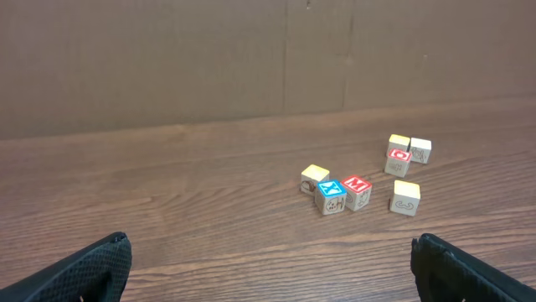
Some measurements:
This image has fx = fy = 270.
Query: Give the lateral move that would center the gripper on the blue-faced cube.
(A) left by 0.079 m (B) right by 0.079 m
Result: B
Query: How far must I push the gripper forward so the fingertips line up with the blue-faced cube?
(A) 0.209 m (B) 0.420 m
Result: A
